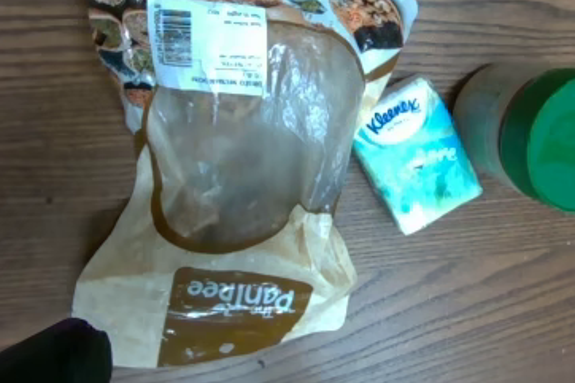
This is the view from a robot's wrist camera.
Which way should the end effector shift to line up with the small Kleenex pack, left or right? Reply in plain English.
Right.

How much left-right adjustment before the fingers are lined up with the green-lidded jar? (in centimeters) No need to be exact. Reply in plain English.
That's 9 cm right.

